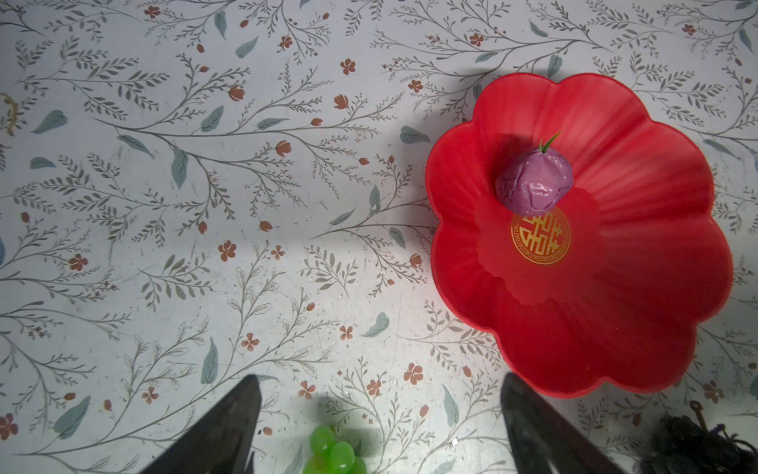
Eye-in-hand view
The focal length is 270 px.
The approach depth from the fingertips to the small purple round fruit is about 15 cm.
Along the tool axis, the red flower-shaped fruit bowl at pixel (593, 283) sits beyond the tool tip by 14 cm.
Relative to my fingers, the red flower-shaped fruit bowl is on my right.
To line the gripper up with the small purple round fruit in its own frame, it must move 3 cm up.
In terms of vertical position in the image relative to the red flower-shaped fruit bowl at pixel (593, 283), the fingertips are further down.
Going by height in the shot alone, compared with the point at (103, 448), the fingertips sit higher.
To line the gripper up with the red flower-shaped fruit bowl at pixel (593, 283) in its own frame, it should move 21 cm right and 6 cm down.
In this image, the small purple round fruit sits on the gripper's right.
